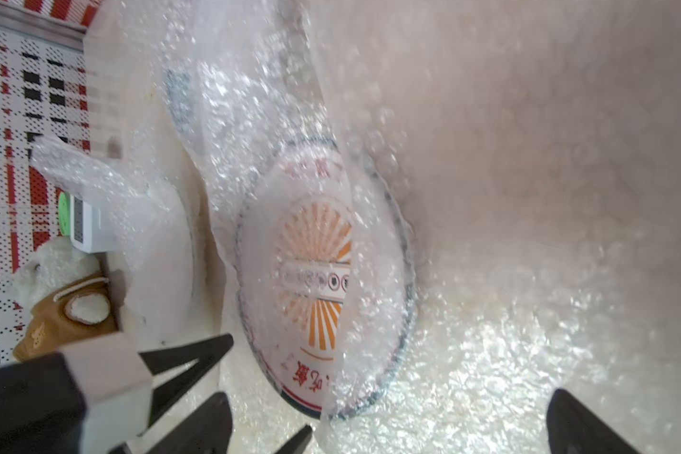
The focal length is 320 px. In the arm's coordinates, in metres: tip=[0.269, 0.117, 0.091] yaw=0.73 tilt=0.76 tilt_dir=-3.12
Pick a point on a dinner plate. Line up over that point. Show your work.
Dinner plate: at (303, 293)
Where the gripper would land: (482, 338)
Offset right in the image ≈ -0.137 m
Offset up in the image ≈ 0.007 m
Image right, in the arm's axes = (cos(yaw), sin(yaw)) = (cos(0.73), sin(0.73)) = (0.745, 0.667)
Image up, in the arm's axes = (-sin(yaw), cos(yaw)) = (-0.667, 0.745)
Move = offset right × image right + offset up × image up = -0.137 × (0.745, 0.667) + 0.007 × (-0.667, 0.745) = (-0.107, -0.086) m
New position = tip + move = (0.269, 0.117) + (-0.107, -0.086) = (0.162, 0.031) m
Length of the move = √((-0.107)² + (-0.086)²) = 0.137 m
Already lined up (within 0.02 m)? 0.137 ≥ 0.02, so no
